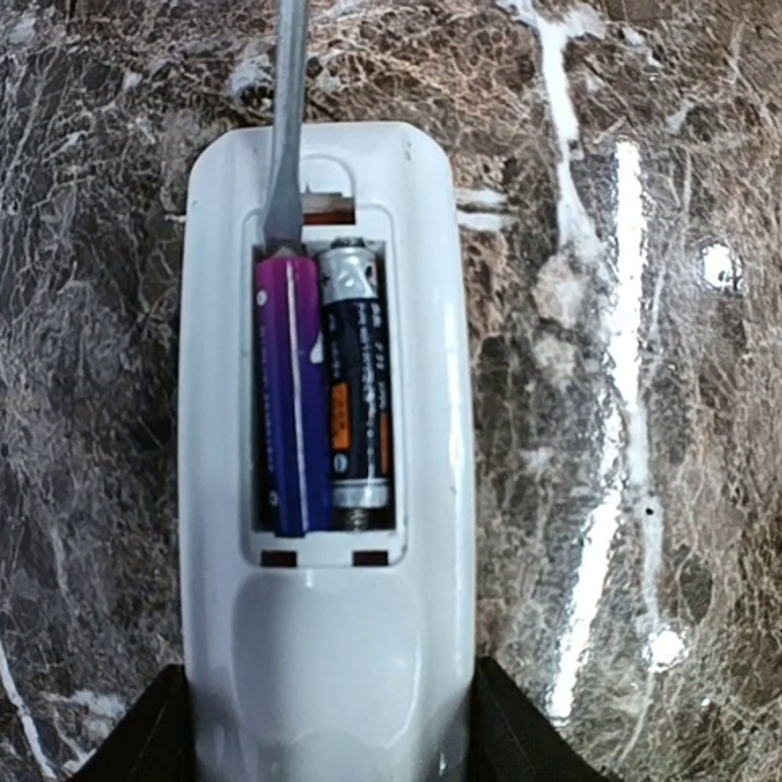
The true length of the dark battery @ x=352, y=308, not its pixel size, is 4.5cm.
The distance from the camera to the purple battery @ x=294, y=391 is 8.3cm.
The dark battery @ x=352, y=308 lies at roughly 8.6cm from the camera.
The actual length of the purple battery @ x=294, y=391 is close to 4.3cm.
